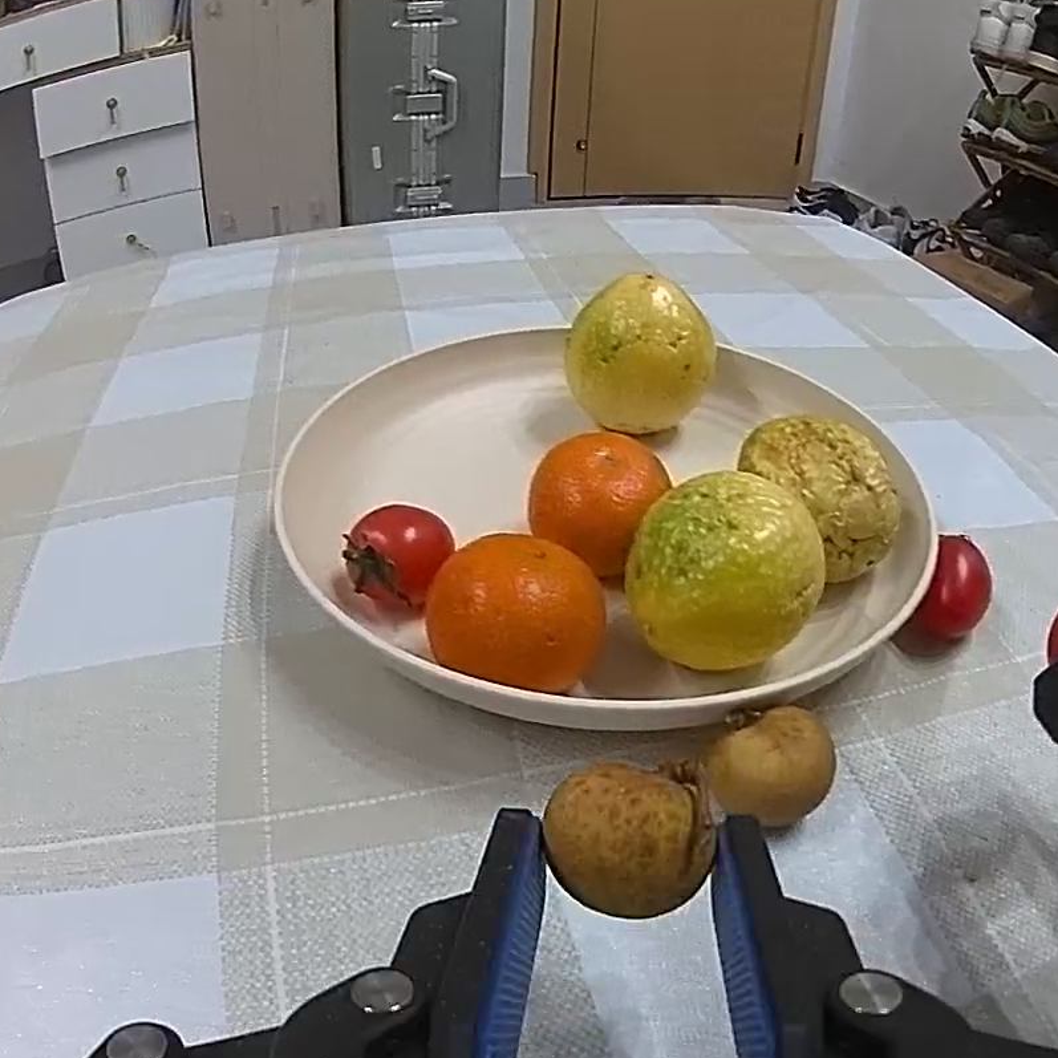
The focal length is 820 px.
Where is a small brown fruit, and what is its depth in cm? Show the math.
Position in the image: (629, 836)
Opposite edges: (628, 766), (628, 917)
Apparent size = 917 − 766 = 151 px
Real size ≈ 2.3 cm
Distance from the camera = focal length × real size ÷ apparent size = 820 × 2.3 ÷ 151 = 12.5 cm
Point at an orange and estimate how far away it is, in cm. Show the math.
Position in the image: (511, 609)
Opposite edges: (432, 585), (603, 635)
Apparent size = √((603 − 432)² + (635 − 585)²) = 178 px
Real size ≈ 5.1 cm
Distance from the camera = focal length × real size ÷ apparent size = 820 × 5.1 ÷ 178 = 23.5 cm
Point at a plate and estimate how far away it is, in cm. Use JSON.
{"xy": [445, 429], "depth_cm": 34.8}
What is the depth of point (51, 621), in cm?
23.8
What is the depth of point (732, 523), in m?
0.228
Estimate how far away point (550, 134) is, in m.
2.451
